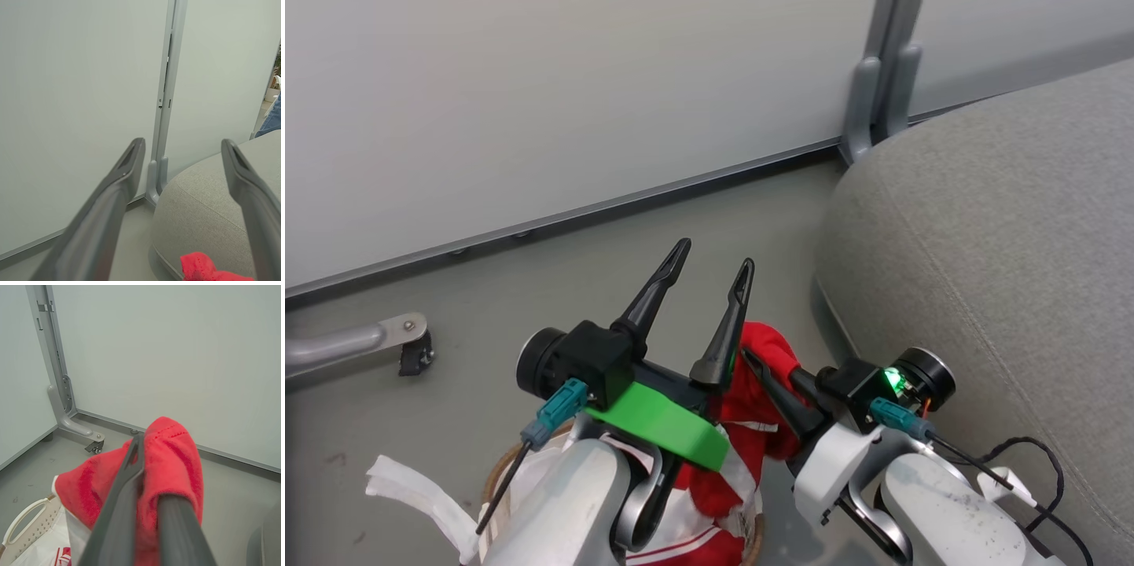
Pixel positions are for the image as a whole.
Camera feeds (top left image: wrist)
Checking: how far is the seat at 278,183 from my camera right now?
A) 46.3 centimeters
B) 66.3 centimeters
A) 46.3 centimeters
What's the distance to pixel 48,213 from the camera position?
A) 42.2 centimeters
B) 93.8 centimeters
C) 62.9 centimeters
C) 62.9 centimeters
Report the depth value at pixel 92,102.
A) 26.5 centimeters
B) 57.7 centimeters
B) 57.7 centimeters
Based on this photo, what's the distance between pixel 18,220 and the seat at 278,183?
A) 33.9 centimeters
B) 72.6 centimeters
B) 72.6 centimeters
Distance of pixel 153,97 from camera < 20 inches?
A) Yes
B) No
B) No
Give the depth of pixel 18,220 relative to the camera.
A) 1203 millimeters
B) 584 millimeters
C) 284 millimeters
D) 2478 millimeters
B) 584 millimeters
